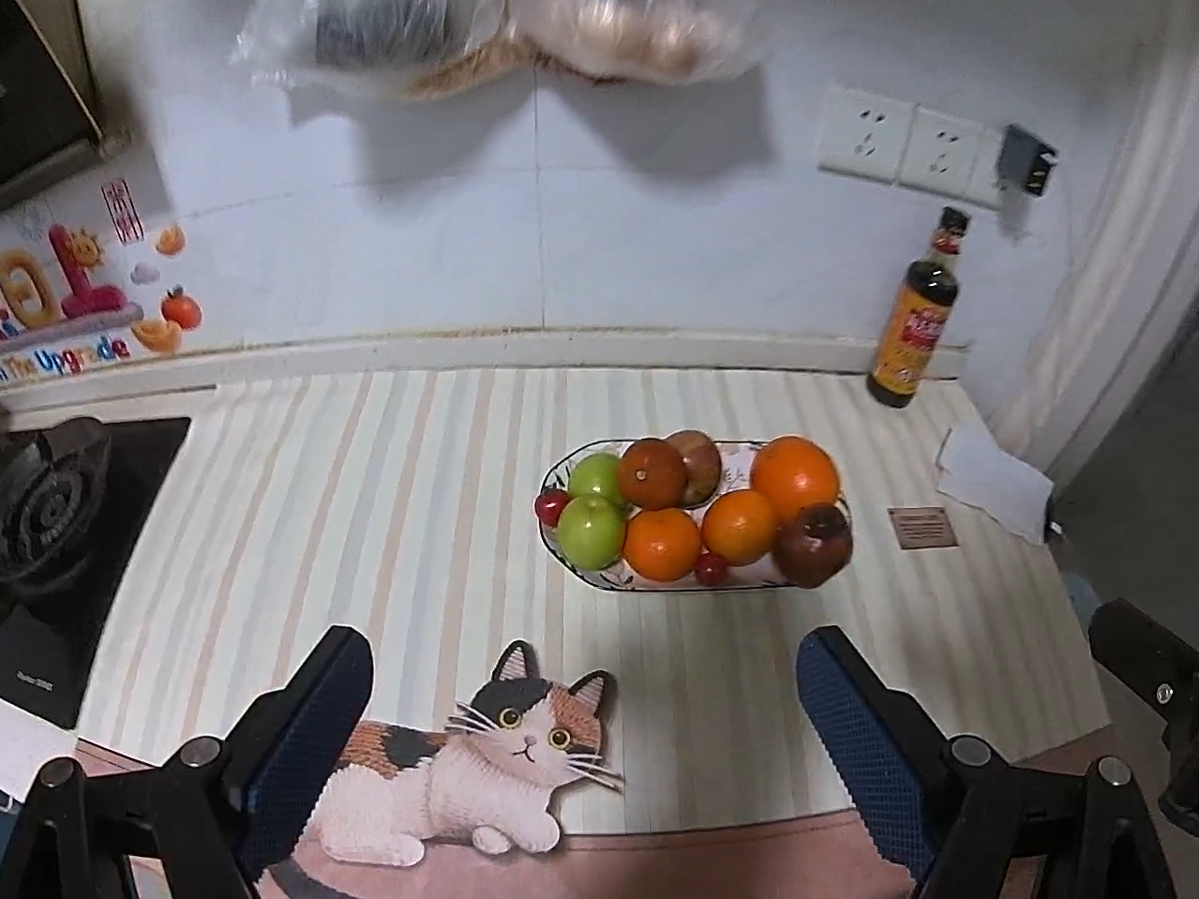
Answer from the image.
1. Measuring sideways from the bottle at x=929, y=291, which edge of the frame, left or right, could a ruler reach in the shortest distance?
right
2. An arrow in the image starts at the glossy bright orange at x=663, y=545 and ends at the bottle at x=929, y=291. Ignoring vertical movement, which way does it point, right or left?
right
3. If only the right half of the picture were kept, would the part of the striped cloth at x=371, y=502 be cropped out?
yes
